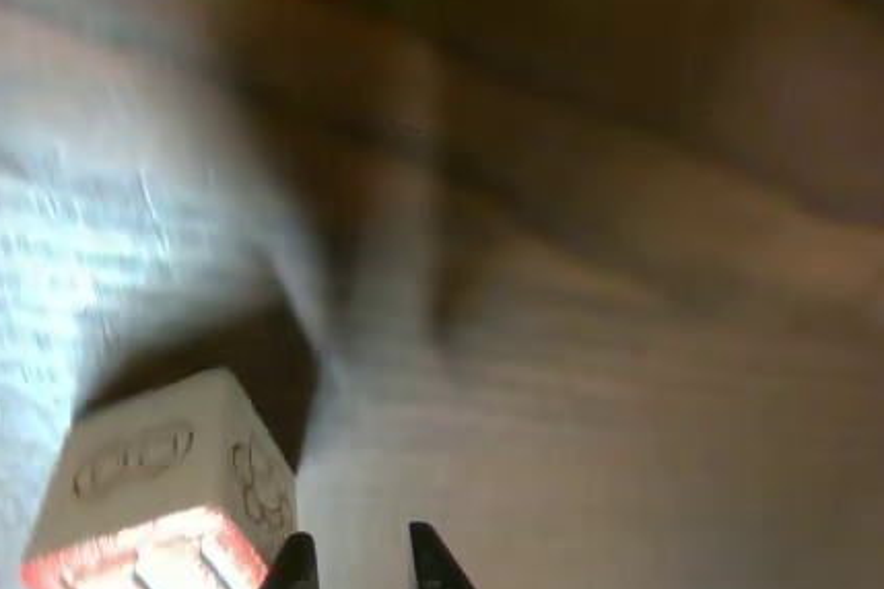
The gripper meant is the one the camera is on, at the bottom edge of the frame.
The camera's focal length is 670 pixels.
Quick one: in the hand's frame, is the cube seen at <165, 526> up or down from the tool line, and how far?
up by 0.5 inches
Estimate the left/right move needed to align the gripper with the cube seen at <165, 526>.
left by 0.9 inches
